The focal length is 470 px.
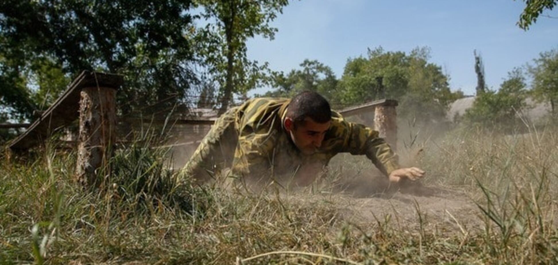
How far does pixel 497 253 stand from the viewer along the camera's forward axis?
1386 mm

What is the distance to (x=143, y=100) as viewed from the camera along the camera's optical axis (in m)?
7.66

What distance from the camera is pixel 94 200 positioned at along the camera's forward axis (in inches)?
94.0

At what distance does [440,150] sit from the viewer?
4332mm

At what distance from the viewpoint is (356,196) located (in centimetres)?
296

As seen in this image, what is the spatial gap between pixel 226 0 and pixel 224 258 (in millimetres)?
17021

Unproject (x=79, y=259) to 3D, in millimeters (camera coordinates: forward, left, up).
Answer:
(1742, 730, -468)

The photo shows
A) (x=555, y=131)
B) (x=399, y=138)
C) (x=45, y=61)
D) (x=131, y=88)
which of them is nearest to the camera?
(x=555, y=131)

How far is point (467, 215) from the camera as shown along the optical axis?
2320mm

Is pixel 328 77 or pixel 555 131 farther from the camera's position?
pixel 328 77

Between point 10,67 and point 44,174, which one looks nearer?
point 44,174

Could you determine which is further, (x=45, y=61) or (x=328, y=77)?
(x=328, y=77)

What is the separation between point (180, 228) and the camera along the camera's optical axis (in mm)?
2100

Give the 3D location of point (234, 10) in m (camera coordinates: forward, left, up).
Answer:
(17.88, 1.68, 4.61)

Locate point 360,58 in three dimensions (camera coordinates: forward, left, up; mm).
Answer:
(48469, -8337, 7546)

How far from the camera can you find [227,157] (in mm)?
3822

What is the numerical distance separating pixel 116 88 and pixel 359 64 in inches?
1837

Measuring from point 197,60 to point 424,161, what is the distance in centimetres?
1238

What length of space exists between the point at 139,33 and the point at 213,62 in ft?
15.3

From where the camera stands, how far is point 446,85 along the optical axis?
3984cm

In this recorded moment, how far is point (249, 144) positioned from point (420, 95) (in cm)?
3398

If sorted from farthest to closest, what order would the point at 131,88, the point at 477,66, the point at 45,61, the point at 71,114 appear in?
the point at 477,66 > the point at 45,61 > the point at 131,88 > the point at 71,114

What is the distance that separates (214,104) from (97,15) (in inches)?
318
